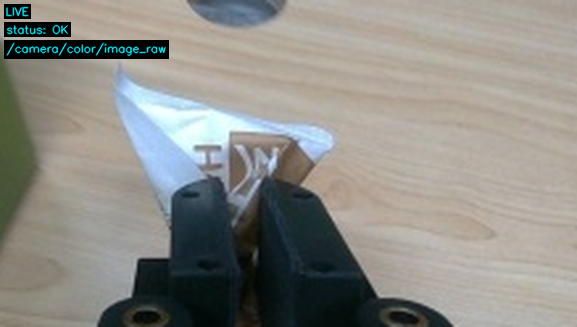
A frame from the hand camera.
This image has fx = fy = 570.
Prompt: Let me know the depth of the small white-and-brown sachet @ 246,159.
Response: 11.4 cm

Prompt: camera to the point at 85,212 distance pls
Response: 20.5 cm

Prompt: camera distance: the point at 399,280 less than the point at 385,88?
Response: yes

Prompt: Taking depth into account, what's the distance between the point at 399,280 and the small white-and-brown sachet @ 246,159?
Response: 11.6 cm

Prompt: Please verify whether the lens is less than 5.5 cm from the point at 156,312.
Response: no

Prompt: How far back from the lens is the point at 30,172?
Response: 20.4 cm

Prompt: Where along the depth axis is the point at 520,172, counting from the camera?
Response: 25.1 cm

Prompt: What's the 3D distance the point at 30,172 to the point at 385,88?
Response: 15.8 cm

